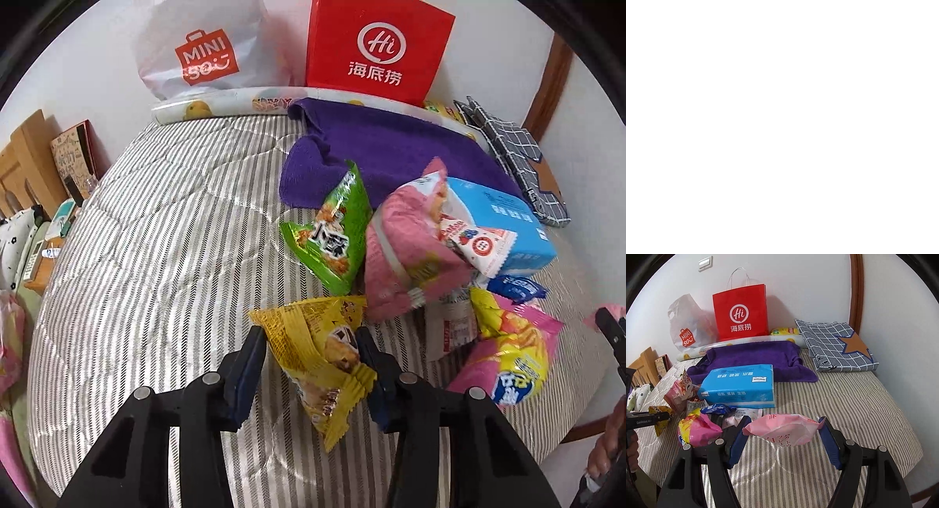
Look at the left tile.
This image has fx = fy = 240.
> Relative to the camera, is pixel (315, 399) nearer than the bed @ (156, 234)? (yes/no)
yes
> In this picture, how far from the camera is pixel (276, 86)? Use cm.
30.7
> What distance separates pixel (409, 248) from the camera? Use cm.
11.7
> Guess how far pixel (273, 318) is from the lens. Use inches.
4.3
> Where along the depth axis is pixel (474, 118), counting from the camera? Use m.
0.357
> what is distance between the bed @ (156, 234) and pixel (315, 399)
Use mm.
184
